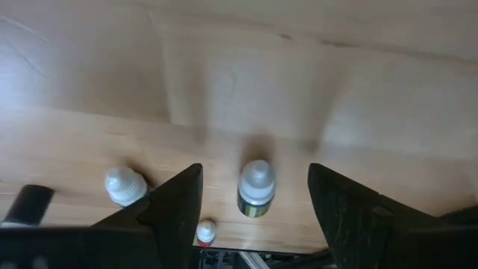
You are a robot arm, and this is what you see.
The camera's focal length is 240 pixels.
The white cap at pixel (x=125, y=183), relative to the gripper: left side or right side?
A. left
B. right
A

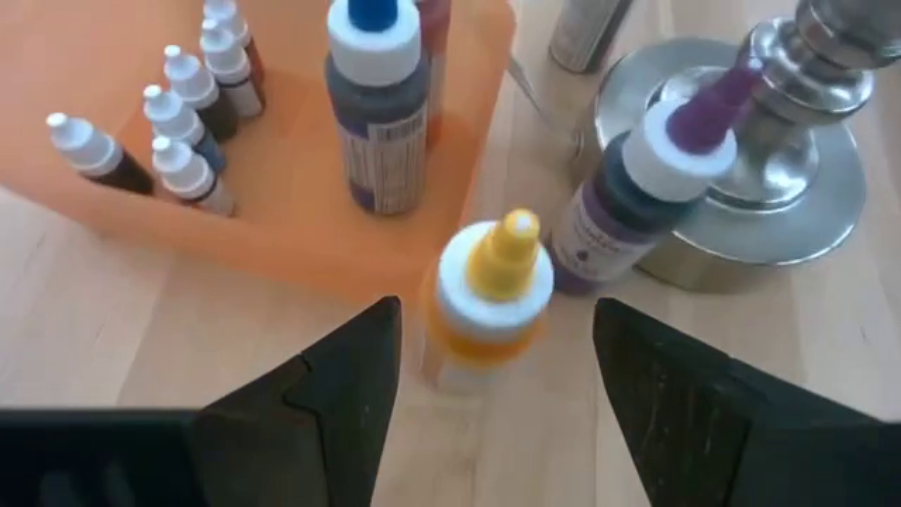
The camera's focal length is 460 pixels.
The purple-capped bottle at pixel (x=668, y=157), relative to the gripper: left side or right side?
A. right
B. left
A

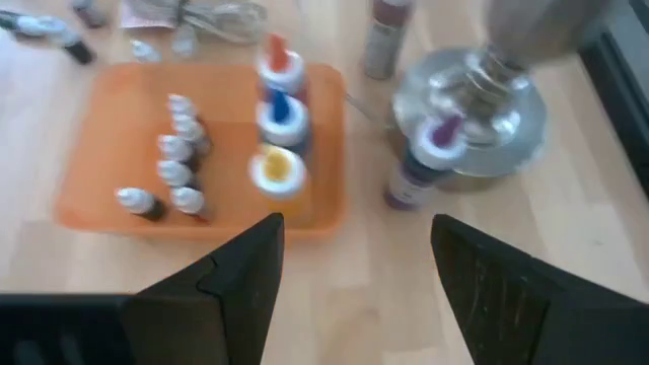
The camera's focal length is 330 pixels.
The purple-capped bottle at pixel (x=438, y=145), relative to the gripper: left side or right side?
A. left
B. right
B

